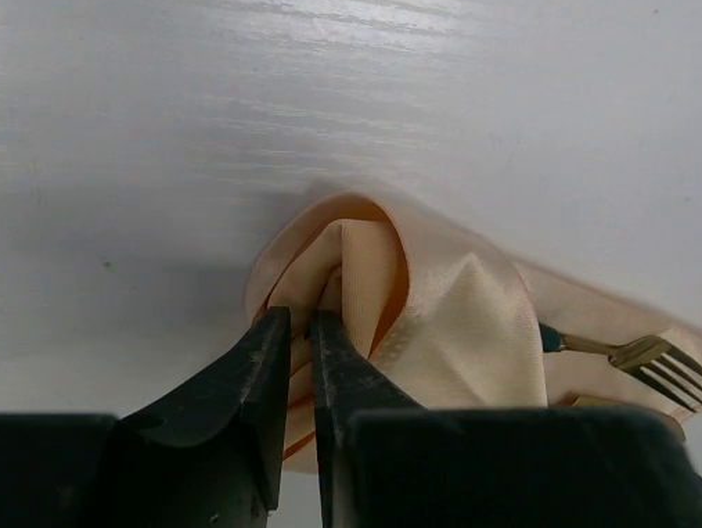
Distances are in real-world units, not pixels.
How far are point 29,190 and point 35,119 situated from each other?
17 mm

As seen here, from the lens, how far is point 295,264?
0.143 m

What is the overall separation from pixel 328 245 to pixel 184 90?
2.05 inches

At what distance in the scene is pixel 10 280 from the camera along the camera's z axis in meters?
0.127

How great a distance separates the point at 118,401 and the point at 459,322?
0.103 m

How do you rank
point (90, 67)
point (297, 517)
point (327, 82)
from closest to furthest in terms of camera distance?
point (90, 67) < point (327, 82) < point (297, 517)

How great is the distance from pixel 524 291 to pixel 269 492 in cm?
10.7

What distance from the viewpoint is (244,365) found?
0.333ft

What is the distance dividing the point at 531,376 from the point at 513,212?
55 millimetres

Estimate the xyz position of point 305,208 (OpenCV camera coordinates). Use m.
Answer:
(-0.013, -0.016, 0.153)

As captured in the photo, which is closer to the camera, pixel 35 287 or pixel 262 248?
pixel 35 287

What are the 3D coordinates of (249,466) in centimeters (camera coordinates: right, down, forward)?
(-1.8, 3.6, 9.5)

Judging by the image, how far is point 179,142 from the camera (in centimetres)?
13.0

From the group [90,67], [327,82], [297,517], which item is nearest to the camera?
[90,67]

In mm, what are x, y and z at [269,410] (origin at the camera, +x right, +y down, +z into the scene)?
(-16, 28, 103)

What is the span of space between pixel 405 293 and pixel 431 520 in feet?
0.377

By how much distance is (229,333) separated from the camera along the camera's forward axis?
16.1 cm

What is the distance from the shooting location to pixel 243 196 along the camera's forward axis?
0.144 metres

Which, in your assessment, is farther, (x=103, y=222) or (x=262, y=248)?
(x=262, y=248)

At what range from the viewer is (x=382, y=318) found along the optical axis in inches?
5.74

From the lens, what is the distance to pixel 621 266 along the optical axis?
228 mm

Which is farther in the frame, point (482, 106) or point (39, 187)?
point (482, 106)

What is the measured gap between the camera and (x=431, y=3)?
5.62 inches
